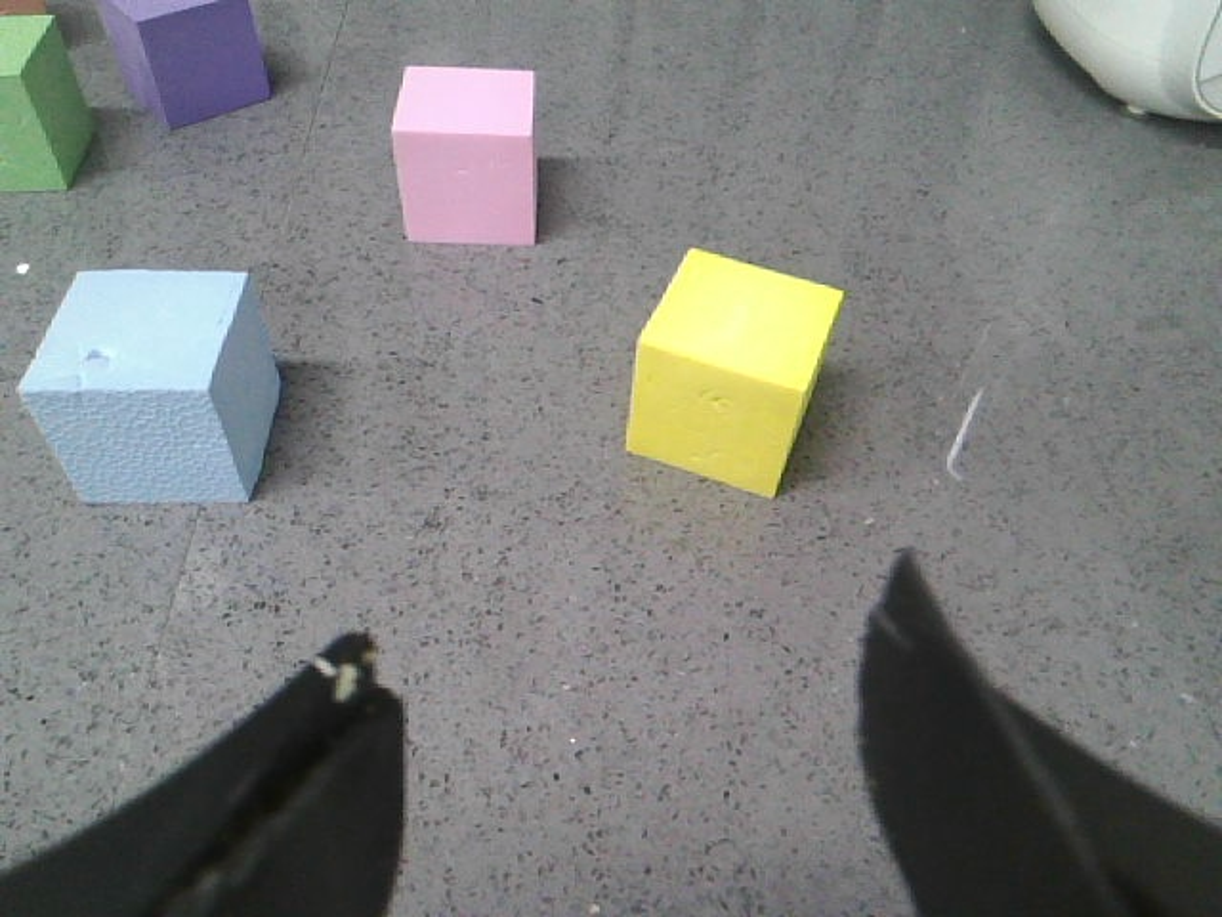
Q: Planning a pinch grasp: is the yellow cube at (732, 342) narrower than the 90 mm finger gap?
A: Yes.
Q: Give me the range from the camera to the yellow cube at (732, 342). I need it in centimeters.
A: 33
